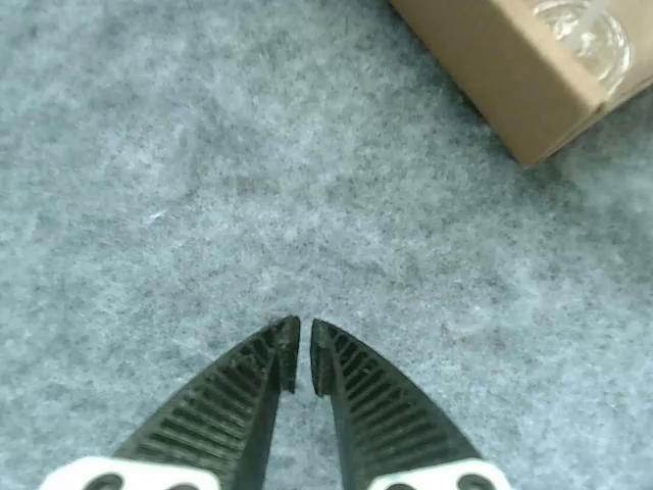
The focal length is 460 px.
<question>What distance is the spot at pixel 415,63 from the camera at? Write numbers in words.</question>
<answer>One hundred forty-seven millimetres.</answer>
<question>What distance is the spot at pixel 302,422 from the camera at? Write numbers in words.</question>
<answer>One hundred thirty-three millimetres.</answer>
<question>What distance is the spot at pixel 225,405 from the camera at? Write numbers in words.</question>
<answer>Ninety-two millimetres.</answer>
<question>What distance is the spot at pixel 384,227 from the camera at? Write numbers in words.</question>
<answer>One hundred forty-one millimetres.</answer>
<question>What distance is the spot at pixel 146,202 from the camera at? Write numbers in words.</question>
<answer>One hundred forty-four millimetres.</answer>
